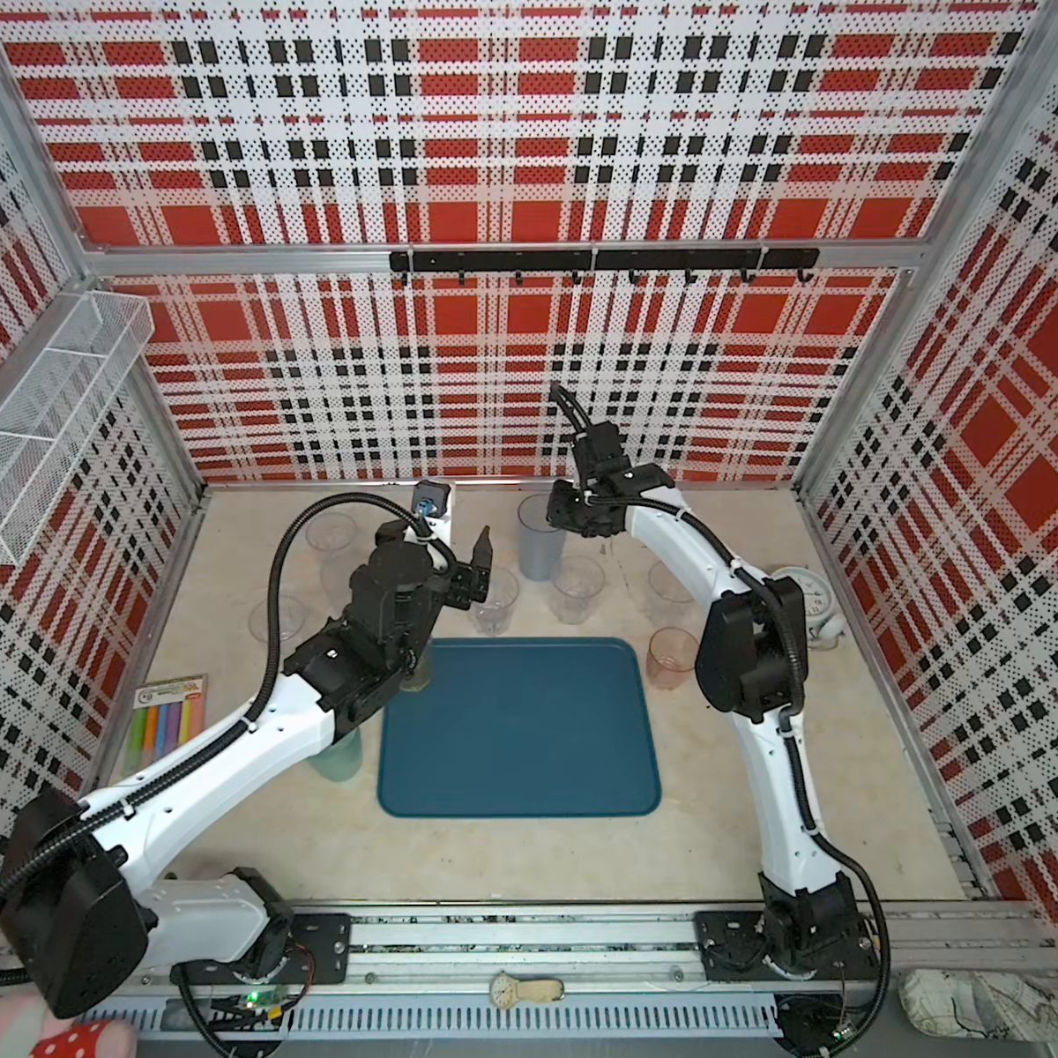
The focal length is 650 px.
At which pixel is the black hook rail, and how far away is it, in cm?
(744, 260), 90.3 cm
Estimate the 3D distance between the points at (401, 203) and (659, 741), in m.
0.82
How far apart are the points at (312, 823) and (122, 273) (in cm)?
82.1
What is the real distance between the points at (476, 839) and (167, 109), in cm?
98.5
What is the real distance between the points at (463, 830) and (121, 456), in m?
0.79
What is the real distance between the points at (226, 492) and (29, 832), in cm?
90.9
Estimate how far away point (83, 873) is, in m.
0.40
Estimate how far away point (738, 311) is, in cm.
101.0
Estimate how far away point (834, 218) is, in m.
0.89
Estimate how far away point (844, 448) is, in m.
1.15
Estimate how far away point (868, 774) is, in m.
0.91
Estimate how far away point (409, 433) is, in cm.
120.5
